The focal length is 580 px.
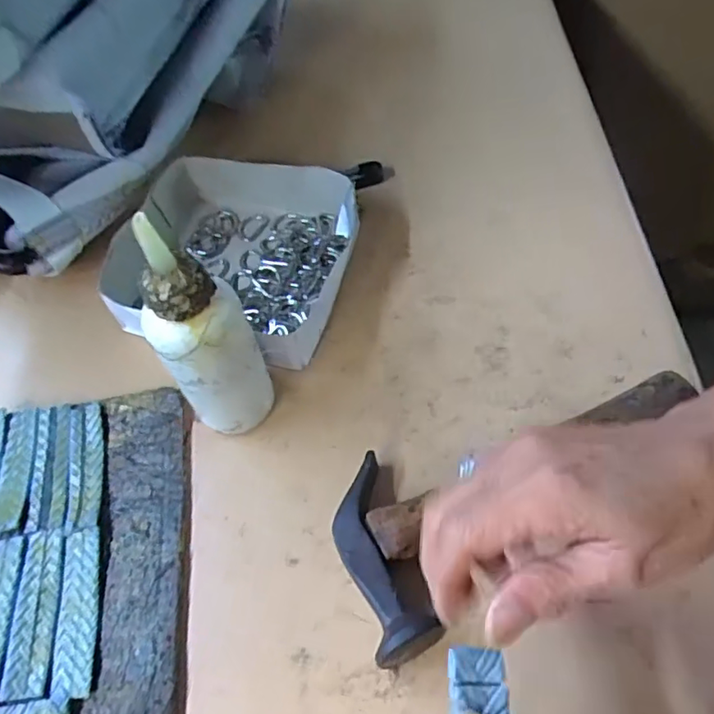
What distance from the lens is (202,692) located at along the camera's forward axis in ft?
0.87

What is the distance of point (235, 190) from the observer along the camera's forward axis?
1.381 ft

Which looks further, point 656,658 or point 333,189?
point 333,189

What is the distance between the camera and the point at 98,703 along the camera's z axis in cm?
26.5

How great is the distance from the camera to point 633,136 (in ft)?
3.08

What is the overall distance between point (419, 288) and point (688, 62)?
76.2 cm

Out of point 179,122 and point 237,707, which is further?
point 179,122

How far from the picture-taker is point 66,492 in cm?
31.8

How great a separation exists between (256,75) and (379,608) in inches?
17.00

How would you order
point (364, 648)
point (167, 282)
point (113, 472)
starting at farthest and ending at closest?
point (113, 472) → point (364, 648) → point (167, 282)

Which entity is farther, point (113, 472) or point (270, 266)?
point (270, 266)

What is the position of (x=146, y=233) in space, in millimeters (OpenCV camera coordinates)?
(-84, -49, 232)

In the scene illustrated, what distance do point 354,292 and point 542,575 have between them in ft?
0.76

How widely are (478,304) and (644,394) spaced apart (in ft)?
0.36

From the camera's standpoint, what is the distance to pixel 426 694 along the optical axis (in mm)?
259

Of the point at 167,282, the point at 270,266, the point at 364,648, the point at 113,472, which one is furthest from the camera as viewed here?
the point at 270,266

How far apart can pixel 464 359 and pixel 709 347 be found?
1.16 m

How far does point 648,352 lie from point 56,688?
35.5 cm

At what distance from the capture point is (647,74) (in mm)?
853

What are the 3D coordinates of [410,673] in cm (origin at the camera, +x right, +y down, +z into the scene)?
(2.4, 14.3, 26.4)

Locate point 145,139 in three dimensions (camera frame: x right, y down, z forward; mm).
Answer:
(-142, -146, 393)

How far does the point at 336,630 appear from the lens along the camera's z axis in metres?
0.28

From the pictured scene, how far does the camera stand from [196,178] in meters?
0.42
